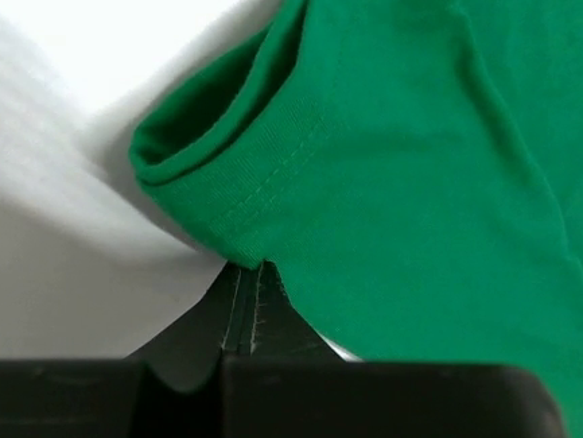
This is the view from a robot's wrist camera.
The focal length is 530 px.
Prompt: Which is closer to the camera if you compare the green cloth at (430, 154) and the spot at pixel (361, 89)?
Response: spot at pixel (361, 89)

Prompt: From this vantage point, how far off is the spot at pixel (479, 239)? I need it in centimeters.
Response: 21.0

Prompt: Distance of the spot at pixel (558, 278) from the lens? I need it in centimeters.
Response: 25.5

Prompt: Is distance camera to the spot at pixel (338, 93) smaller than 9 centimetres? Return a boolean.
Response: false

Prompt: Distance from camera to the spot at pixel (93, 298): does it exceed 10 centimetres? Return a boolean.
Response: true

